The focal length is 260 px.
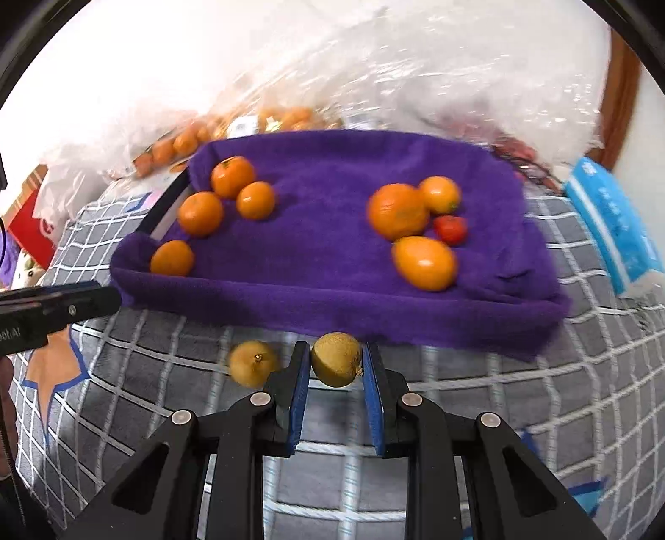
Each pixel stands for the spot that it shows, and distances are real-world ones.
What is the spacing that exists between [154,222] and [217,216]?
72mm

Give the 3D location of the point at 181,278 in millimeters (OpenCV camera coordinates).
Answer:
(-94, 4, 143)

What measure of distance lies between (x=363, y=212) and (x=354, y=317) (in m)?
0.107

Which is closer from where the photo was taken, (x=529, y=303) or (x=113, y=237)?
(x=529, y=303)

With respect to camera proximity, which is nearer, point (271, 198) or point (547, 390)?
point (547, 390)

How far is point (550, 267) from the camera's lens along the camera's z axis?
129 millimetres

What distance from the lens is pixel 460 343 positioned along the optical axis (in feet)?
0.437

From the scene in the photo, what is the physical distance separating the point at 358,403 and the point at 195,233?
0.596 ft

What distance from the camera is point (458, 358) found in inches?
5.33

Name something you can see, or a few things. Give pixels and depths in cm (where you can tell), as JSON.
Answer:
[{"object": "blue packet", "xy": [610, 224]}, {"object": "purple towel", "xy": [331, 258], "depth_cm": 18.4}, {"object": "small red tomato", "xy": [450, 230], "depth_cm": 17.4}, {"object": "red bag", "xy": [30, 233]}]

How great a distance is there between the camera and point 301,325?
0.471 feet

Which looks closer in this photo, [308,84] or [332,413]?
[332,413]

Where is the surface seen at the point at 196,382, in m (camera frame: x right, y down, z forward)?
(-0.086, 0.070, 0.137)

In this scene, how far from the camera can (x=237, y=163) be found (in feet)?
0.715

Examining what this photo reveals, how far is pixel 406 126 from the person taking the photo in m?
0.271

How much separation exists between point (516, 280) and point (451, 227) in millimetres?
61

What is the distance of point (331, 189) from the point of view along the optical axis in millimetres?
233

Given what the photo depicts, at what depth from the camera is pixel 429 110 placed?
24.2 centimetres
